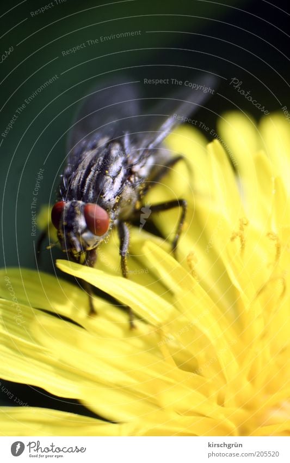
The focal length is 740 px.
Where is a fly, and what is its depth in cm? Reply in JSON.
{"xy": [116, 169], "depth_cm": 3.0}
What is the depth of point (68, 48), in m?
0.03
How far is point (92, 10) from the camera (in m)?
0.03
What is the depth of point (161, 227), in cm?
3.2
